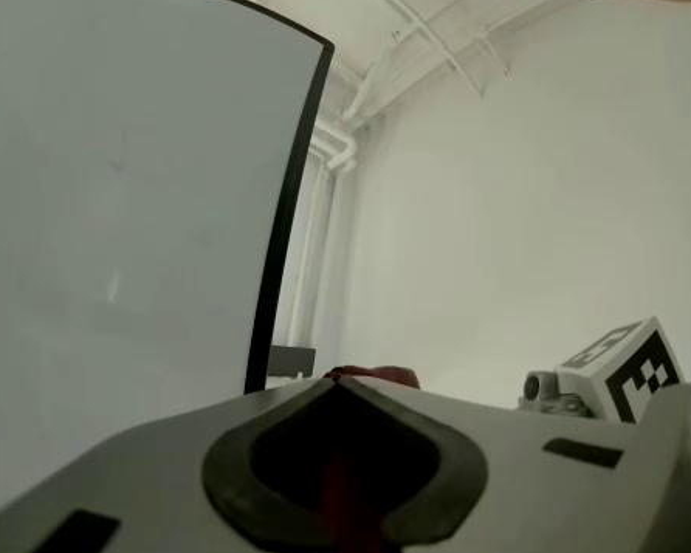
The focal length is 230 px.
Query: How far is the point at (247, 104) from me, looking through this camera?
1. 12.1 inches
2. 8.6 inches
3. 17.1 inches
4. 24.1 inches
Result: 2
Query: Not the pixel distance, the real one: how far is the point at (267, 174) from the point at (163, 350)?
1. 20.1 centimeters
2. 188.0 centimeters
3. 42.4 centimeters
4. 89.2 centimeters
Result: 1
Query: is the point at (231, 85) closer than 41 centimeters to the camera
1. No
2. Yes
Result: 2
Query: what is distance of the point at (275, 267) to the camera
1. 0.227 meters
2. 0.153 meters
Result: 1
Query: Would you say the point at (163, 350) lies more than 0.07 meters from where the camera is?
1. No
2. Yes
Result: 2
